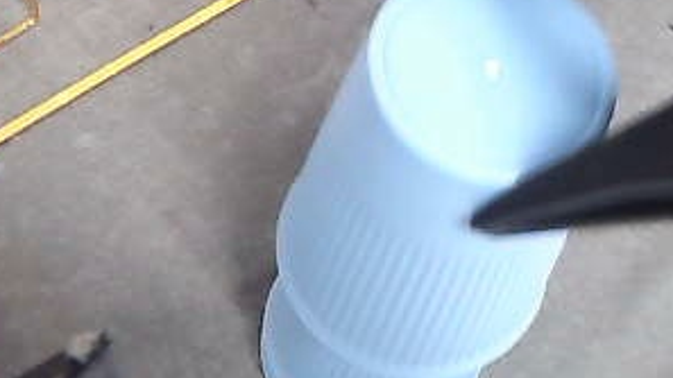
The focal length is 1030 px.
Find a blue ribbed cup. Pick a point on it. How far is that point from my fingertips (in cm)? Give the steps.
Where the fingertips would meet: at (465, 359), depth ≈ 12.3 cm
Blue ribbed cup: at (481, 78), depth ≈ 22.7 cm
Ahead = object depth - fingertip depth = 22.7 - 12.3 = 10.4 cm
Right of the fingertips ≈ 0.4 cm
Down from the fingertips ≈ -3.7 cm
Distance = sqrt(ahead^2 + right^2 + down^2) = sqrt(10.4^2 + 0.4^2 + (-3.7)^2) = 11.0 cm
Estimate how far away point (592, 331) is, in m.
0.426
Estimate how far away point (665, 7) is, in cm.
52.9
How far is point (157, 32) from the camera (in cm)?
45.7
